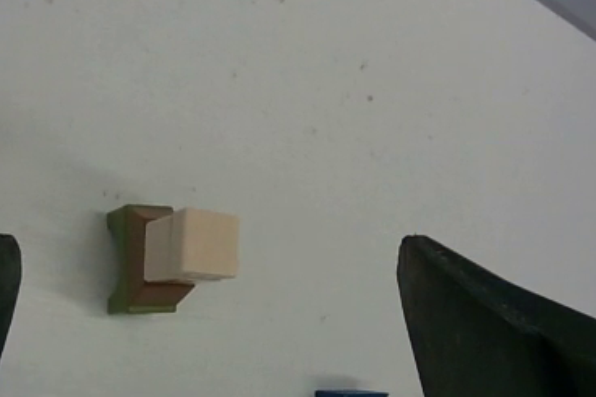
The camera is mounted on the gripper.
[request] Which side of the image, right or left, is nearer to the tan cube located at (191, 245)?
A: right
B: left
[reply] B
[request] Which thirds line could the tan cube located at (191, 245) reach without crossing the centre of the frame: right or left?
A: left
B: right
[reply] A
